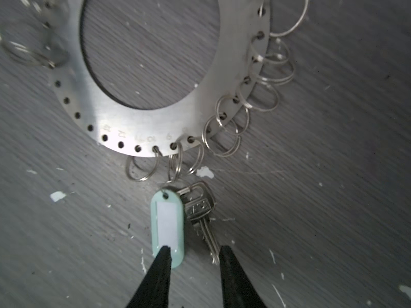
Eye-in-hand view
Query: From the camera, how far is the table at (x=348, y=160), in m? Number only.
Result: 0.103
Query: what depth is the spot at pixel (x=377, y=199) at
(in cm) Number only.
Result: 10.4
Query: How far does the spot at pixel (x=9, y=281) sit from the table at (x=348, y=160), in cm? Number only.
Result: 25.1
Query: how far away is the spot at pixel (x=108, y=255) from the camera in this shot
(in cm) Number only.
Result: 11.7
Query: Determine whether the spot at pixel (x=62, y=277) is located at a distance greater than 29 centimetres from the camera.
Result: no
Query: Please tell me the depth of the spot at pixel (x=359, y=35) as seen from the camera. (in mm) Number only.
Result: 97
